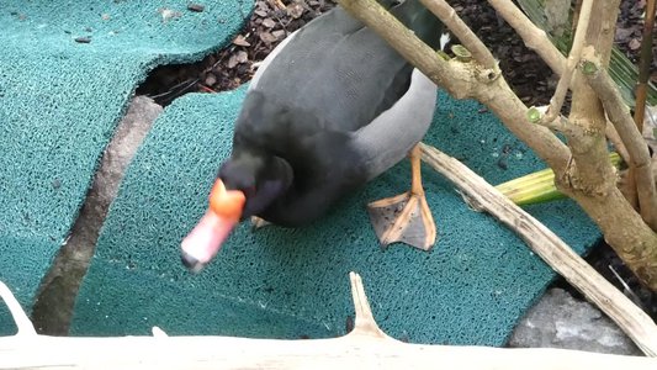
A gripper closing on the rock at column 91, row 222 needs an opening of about 51 millimetres.
